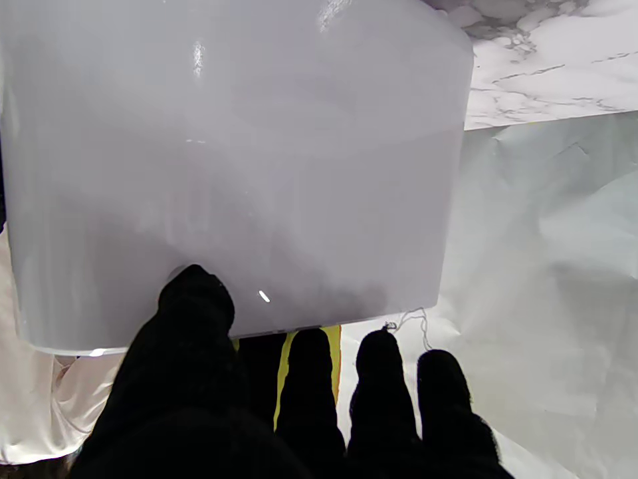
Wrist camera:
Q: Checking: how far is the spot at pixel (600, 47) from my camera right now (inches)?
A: 9.3
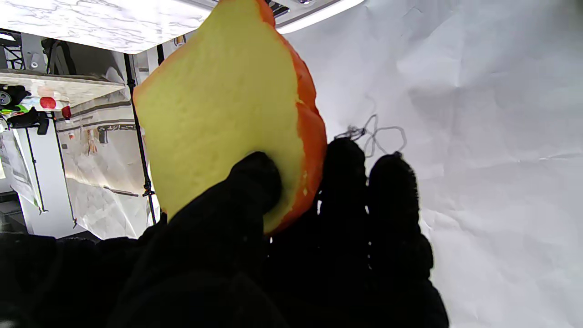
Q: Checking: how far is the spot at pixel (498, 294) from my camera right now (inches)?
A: 20.4
